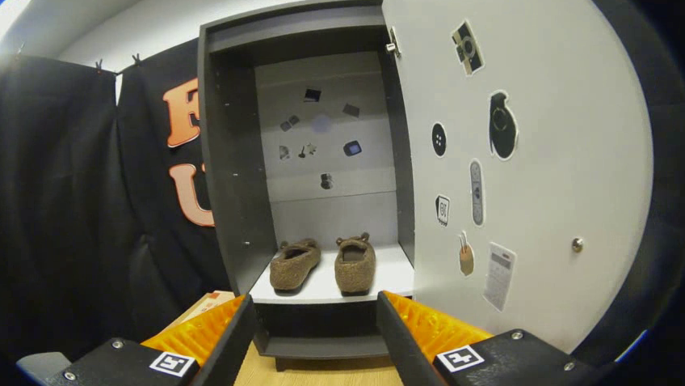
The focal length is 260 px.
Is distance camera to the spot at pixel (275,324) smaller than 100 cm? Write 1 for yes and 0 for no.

1

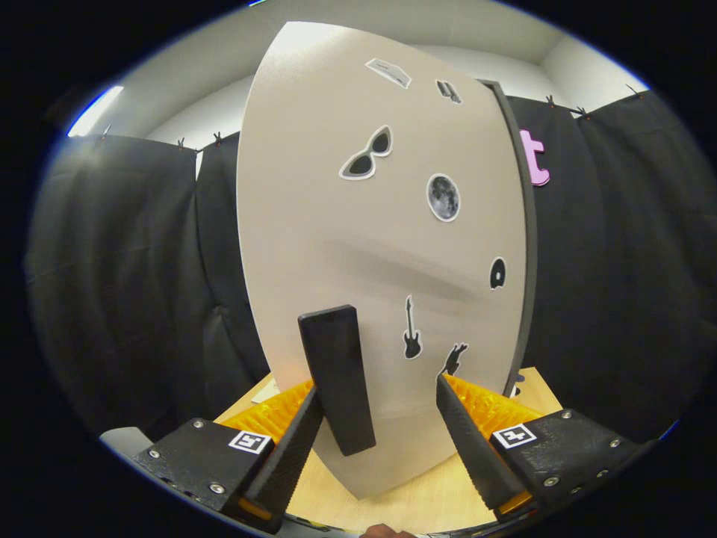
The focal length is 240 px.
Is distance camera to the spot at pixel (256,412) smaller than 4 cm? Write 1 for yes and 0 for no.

0

